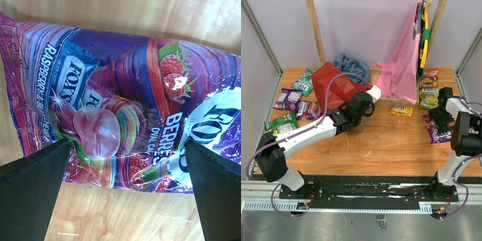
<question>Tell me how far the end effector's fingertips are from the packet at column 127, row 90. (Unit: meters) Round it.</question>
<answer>0.06 m</answer>
